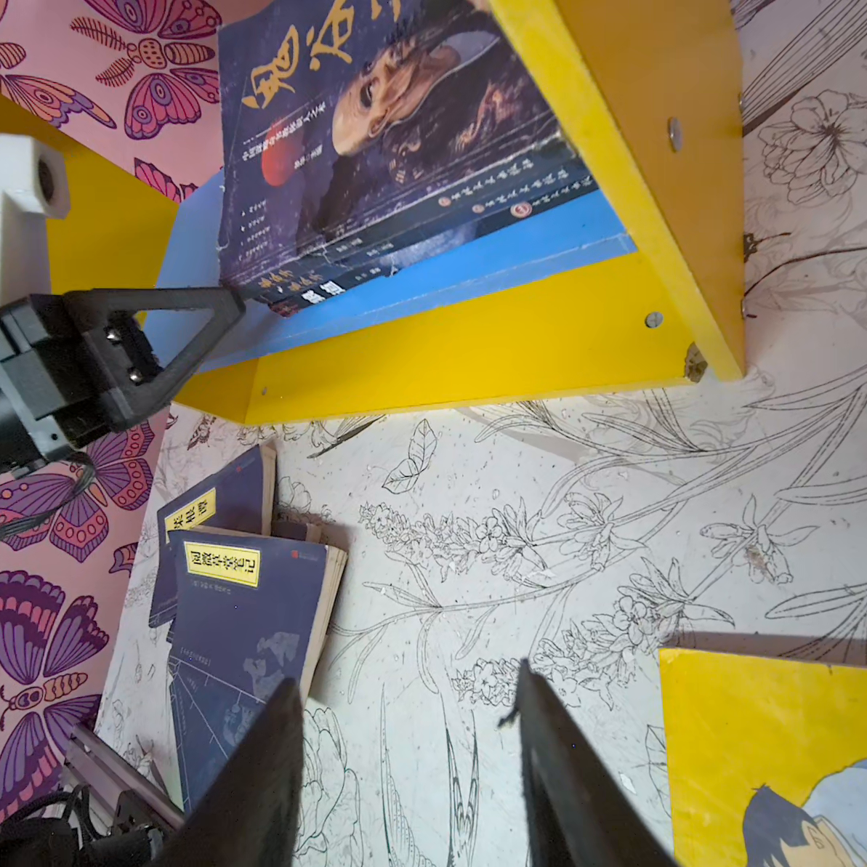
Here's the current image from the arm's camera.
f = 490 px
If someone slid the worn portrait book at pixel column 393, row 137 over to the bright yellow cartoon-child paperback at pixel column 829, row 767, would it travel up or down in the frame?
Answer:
Down
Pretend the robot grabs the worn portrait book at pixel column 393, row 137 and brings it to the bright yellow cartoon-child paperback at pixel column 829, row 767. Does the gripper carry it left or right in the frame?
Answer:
Right
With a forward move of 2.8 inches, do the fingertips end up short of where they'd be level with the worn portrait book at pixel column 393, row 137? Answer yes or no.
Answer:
Yes
